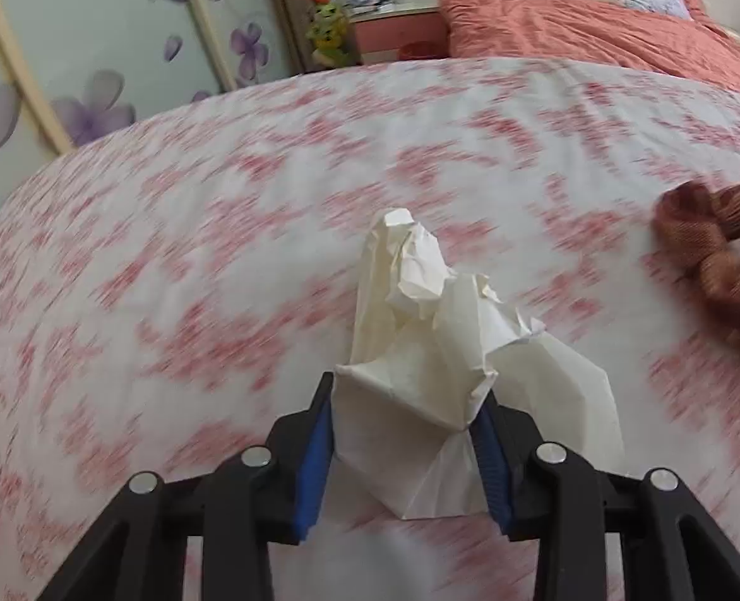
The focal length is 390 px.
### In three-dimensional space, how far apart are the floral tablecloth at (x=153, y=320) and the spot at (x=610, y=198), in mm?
239

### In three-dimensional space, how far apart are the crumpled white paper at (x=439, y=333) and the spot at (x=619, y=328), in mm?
82

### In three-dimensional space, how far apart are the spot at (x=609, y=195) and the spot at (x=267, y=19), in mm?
2006

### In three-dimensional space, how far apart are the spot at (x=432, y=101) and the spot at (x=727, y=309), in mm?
225

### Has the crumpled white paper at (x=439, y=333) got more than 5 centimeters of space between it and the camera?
yes

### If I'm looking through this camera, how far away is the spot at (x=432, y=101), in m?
0.245

